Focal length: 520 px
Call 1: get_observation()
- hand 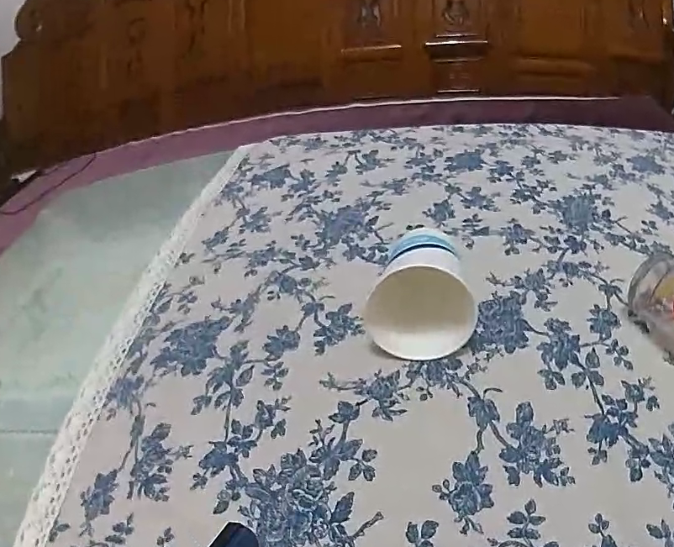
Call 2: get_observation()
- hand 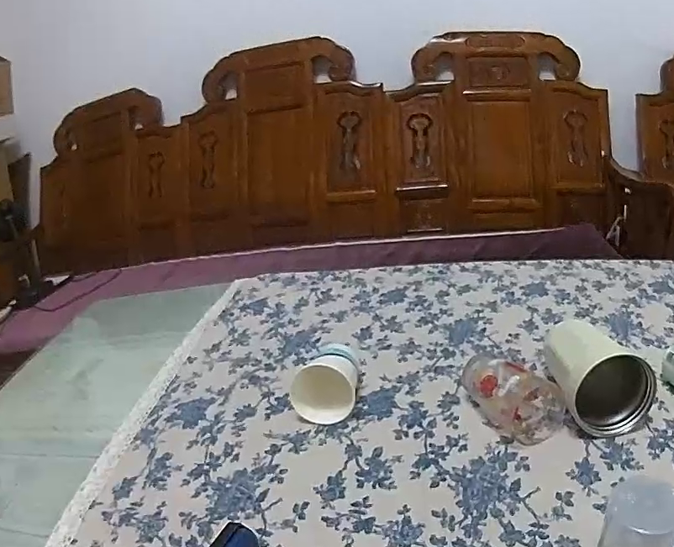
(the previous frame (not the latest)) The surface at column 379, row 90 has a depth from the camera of 1.319 metres.
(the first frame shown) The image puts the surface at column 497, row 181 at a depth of 0.546 metres.
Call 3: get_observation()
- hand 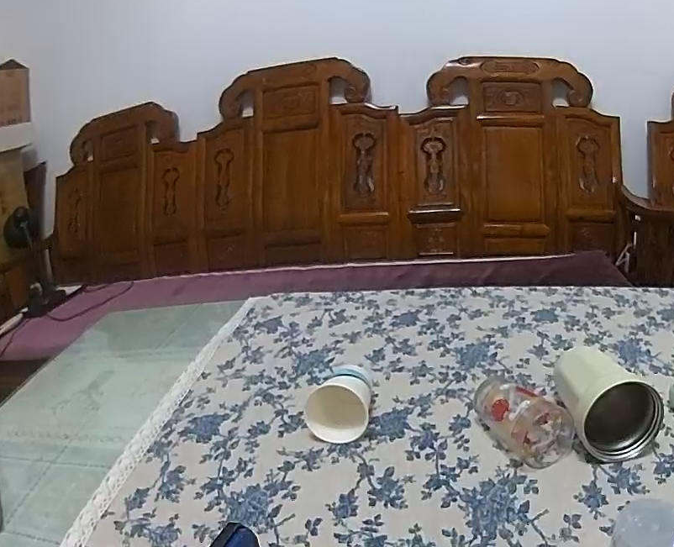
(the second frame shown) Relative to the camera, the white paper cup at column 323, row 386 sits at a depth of 0.530 metres.
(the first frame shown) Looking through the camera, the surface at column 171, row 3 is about 1.329 metres away.
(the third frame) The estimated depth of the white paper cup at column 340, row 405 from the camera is 0.534 metres.
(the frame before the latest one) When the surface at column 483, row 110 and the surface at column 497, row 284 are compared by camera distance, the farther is the surface at column 483, row 110.
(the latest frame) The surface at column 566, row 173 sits 1.484 metres from the camera.
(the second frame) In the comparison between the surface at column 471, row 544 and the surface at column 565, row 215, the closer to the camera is the surface at column 471, row 544.
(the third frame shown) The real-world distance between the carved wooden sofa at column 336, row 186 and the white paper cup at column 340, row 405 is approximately 1.196 metres.
